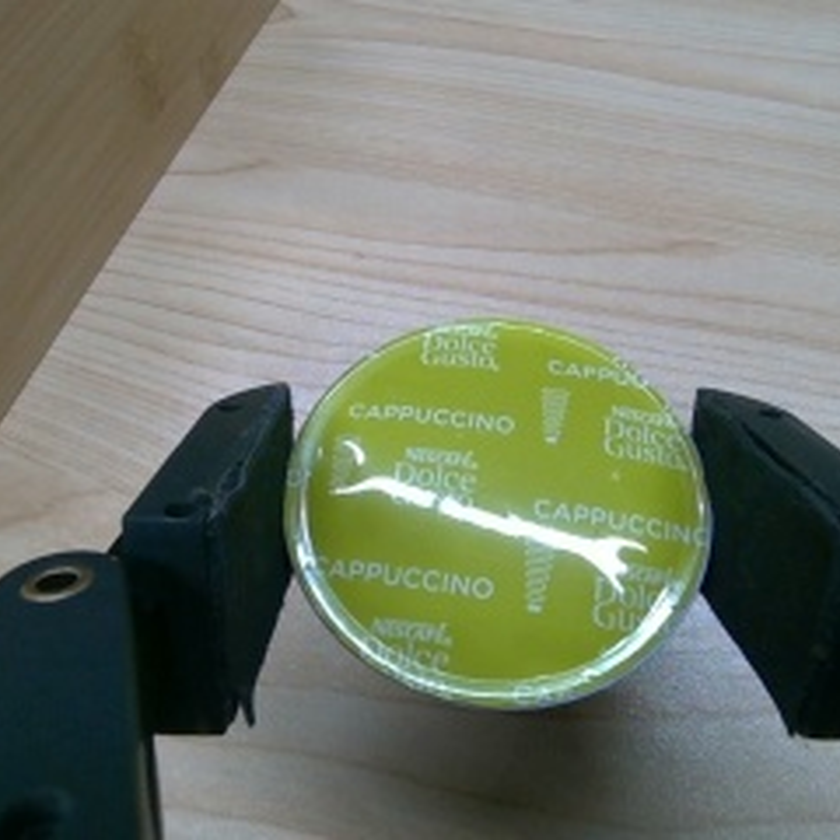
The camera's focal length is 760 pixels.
Prompt: Provide the 3D position vector of the green capsule in the camera's frame, axes x right, y down, z forward, in centimetres.
Response: 0.7, 1.0, 8.1

